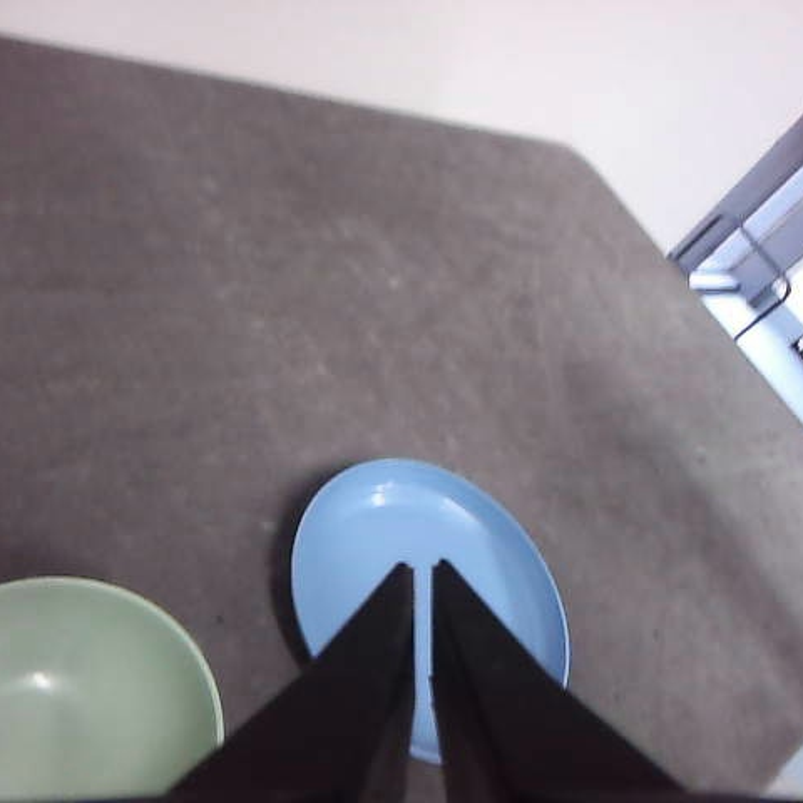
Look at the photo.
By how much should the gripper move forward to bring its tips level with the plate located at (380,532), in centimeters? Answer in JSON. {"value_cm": 34.0}
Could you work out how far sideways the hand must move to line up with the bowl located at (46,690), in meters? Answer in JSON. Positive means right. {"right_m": -0.175}
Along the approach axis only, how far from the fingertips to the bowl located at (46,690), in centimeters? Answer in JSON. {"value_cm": 17.7}
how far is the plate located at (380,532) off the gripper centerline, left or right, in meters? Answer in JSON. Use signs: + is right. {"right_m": -0.030}
